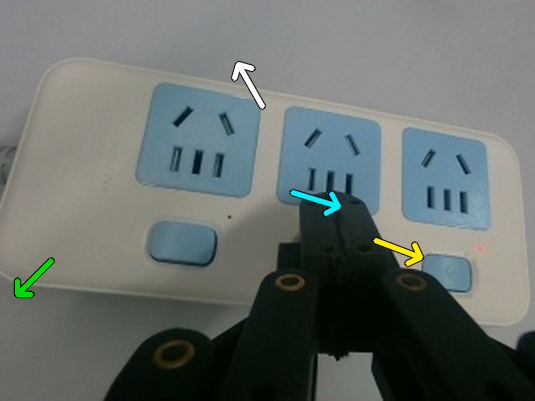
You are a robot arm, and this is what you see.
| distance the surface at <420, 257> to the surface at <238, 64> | 10.9 cm |
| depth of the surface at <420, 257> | 11.4 cm |
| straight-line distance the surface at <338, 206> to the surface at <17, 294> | 11.2 cm |
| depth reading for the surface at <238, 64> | 15.8 cm |
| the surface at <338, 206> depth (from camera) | 9.0 cm |
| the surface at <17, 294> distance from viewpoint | 12.7 cm |
